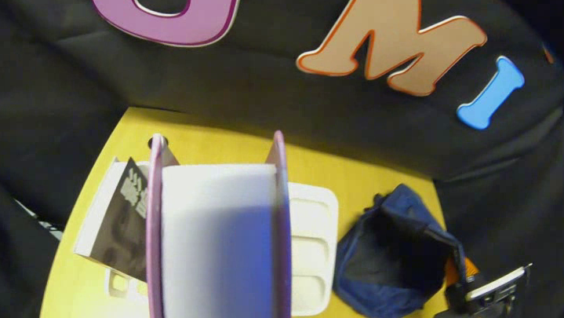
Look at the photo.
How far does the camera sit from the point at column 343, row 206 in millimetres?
approximately 669mm
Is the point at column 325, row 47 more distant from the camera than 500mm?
nope
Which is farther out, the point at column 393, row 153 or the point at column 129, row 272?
the point at column 393, row 153
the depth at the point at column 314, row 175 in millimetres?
approximately 691mm
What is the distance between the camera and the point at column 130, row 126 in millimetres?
approximately 582mm
